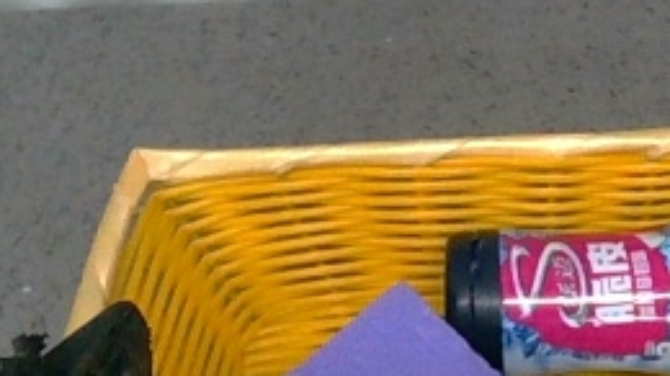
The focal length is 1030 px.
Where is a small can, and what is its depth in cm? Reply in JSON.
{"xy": [547, 302], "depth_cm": 30.7}
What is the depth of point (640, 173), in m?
0.34
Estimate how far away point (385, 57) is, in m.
0.43
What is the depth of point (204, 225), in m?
0.34
